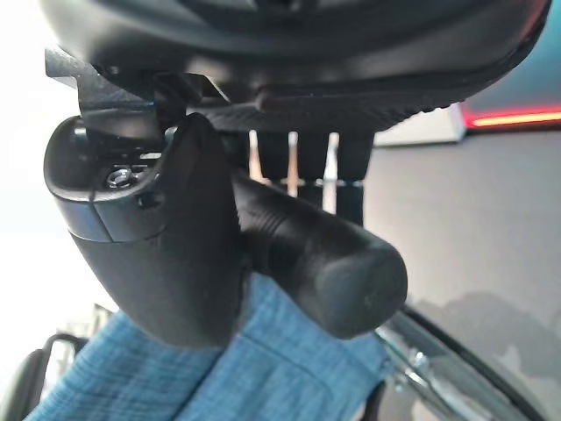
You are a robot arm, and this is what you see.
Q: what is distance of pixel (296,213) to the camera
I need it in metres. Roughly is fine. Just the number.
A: 0.08
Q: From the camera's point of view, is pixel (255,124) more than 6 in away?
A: no
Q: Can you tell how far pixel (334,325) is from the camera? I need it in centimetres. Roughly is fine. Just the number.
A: 7
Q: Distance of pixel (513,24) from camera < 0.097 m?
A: yes
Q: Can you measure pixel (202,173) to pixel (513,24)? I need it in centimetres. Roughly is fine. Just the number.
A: 7
